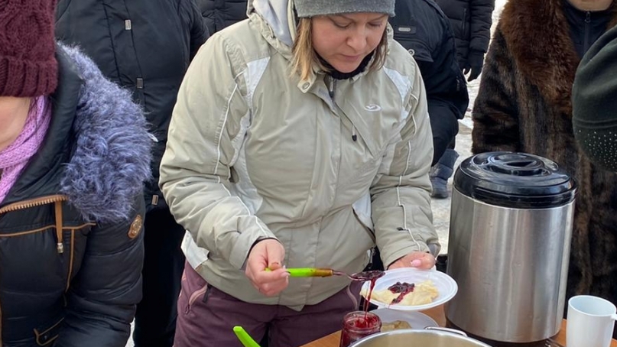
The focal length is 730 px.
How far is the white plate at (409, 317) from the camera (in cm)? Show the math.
Opposite edges: (373, 311), (438, 326)
Actual size ~ 17.3 cm
Size in pixels = sqrt((438 - 373)**2 + (326 - 311)**2) = 67 px
Distance from the camera = focal length * actual size / size in pixels = 730 * 17.3 / 67 = 188.5 cm
